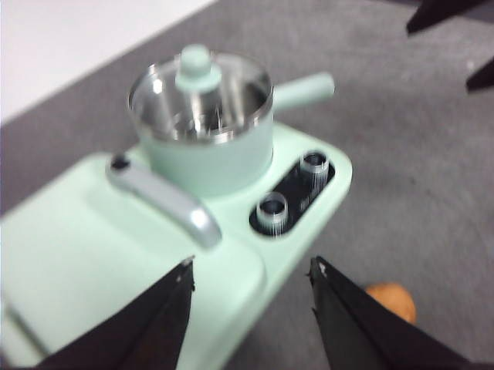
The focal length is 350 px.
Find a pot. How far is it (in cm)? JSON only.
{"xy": [201, 98], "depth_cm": 37.7}
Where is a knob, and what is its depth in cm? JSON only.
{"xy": [272, 210], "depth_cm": 36.5}
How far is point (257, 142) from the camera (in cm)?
37.5
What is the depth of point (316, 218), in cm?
37.4
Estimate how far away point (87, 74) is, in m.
0.71
